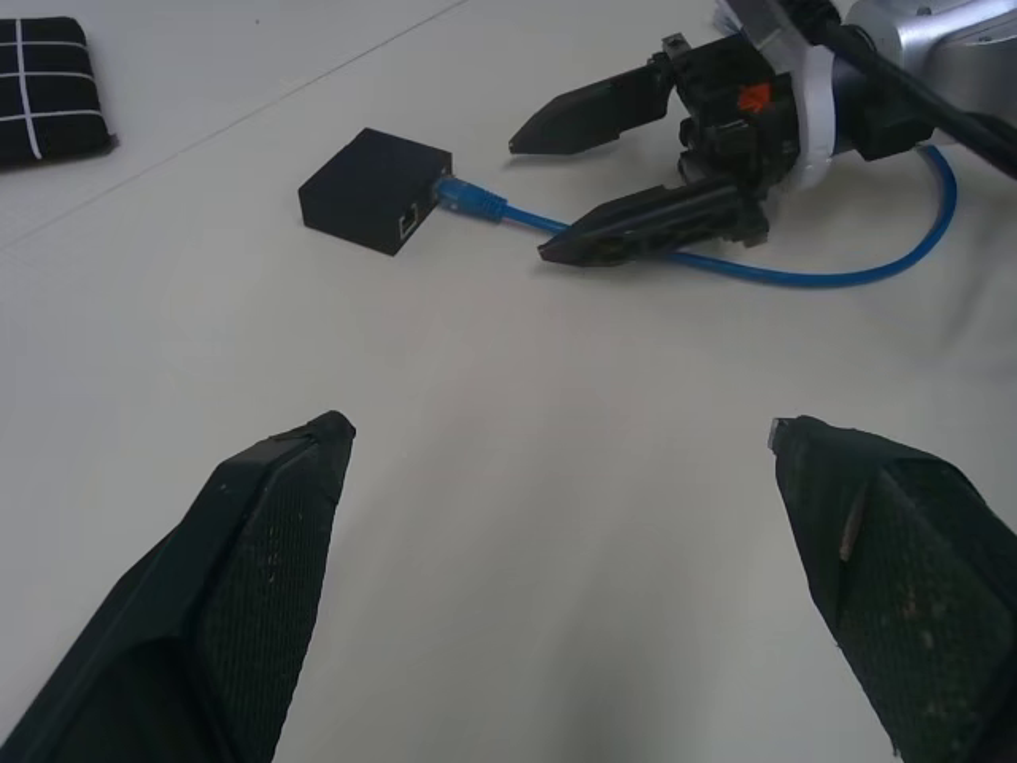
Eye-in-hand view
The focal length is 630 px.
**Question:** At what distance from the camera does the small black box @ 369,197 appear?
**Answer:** 250 millimetres from the camera.

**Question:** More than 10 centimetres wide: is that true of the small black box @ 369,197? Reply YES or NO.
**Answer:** NO

